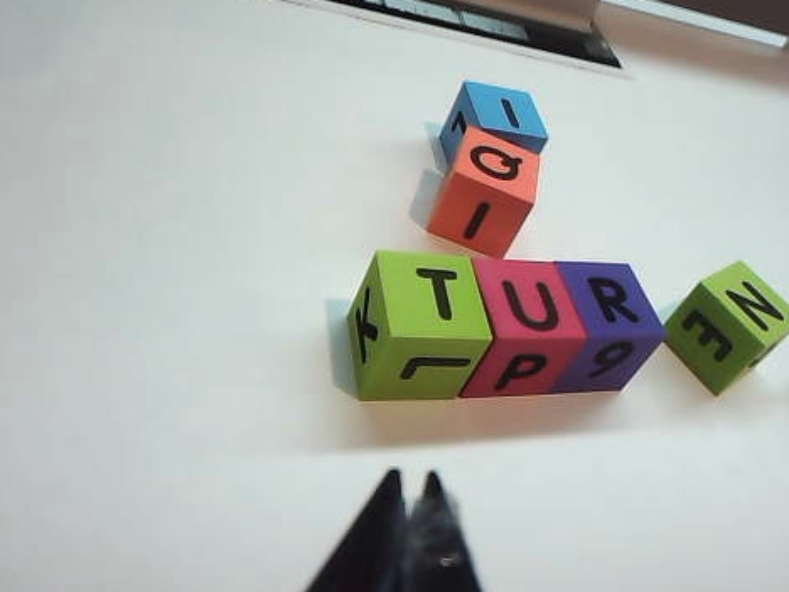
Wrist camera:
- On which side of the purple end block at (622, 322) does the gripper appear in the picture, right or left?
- left
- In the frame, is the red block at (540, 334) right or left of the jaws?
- right
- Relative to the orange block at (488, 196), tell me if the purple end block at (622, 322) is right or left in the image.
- right
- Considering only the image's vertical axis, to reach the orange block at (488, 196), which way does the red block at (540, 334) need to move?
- up
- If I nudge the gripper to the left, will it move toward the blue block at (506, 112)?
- nope
